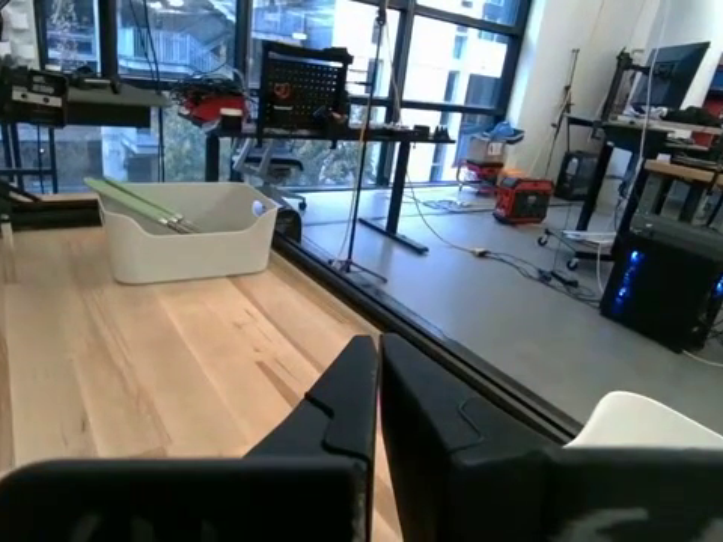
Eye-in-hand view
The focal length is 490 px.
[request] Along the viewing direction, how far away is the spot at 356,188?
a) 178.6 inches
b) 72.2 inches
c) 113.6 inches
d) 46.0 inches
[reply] c
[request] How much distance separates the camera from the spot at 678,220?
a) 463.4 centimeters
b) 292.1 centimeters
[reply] b
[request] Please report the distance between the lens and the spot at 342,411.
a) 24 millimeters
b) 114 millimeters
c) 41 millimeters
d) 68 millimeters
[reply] d
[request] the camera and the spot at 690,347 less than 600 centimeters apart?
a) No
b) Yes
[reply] b
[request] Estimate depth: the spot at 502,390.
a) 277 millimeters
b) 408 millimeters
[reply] b
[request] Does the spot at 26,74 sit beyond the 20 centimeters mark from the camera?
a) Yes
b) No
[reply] a
